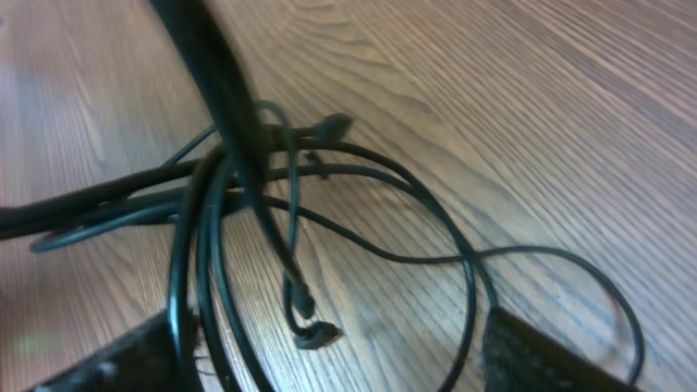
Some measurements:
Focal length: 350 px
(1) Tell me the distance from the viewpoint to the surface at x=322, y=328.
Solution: 0.231 m
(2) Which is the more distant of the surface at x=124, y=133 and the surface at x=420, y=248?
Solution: the surface at x=124, y=133
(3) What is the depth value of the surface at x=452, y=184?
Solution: 0.228 m
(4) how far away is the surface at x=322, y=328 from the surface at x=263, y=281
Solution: 0.059 m
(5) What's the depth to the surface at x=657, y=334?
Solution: 0.169 m
